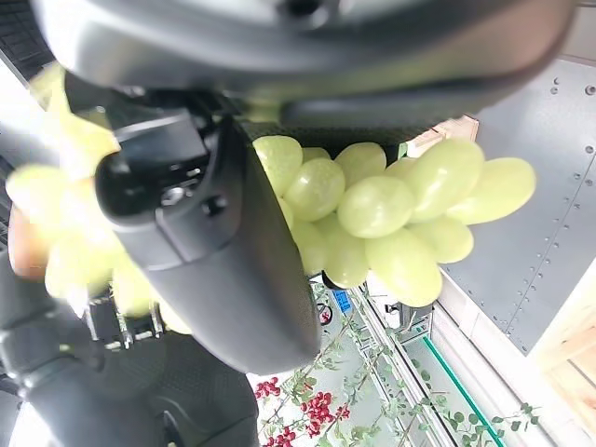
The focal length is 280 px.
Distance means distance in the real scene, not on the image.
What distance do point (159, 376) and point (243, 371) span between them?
0.318 feet

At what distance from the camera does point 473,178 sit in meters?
0.09

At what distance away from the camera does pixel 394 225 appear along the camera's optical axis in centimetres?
9.7

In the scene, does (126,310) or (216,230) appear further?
(126,310)

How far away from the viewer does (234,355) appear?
6.9 cm

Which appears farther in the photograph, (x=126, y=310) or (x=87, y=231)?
(x=126, y=310)

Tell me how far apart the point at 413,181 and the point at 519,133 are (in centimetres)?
51.9

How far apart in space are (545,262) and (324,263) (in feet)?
2.05

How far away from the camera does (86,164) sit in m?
0.10

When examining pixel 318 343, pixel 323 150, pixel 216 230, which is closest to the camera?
pixel 216 230

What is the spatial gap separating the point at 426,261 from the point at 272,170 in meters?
0.07

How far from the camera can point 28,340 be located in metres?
0.11

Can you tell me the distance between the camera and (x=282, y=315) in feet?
0.22

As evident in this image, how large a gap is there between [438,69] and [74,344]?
157 mm

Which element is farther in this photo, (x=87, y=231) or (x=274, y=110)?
(x=87, y=231)

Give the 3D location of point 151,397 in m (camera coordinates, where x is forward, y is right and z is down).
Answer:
(0.144, -0.074, 0.085)

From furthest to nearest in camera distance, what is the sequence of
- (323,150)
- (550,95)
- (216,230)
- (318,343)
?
(550,95) → (323,150) → (318,343) → (216,230)

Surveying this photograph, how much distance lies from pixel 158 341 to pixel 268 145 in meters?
0.12

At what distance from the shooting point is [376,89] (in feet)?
0.16

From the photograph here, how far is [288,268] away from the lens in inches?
2.74

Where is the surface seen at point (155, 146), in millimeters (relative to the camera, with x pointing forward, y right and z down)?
(51, -26, -16)

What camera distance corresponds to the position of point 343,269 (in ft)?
0.35

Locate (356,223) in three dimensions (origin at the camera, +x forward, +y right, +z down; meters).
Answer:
(0.098, 0.021, -0.003)
